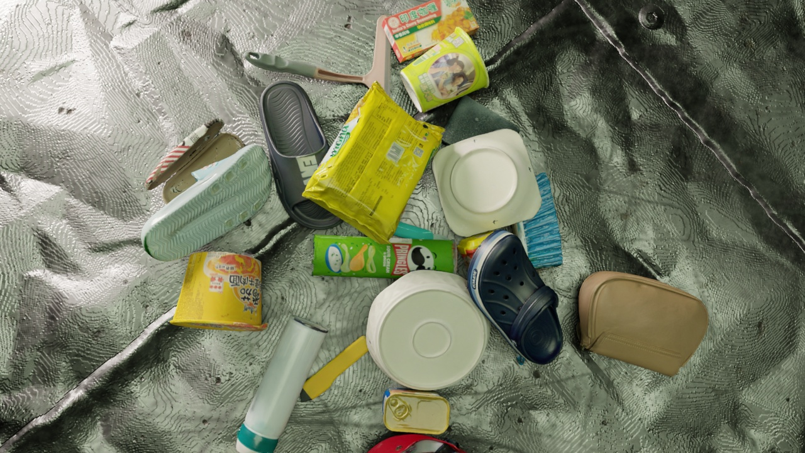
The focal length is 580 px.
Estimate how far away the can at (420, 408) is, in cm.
92.2
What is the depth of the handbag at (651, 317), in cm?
96.6
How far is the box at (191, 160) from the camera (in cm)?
93.7
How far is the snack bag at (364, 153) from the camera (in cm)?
92.0
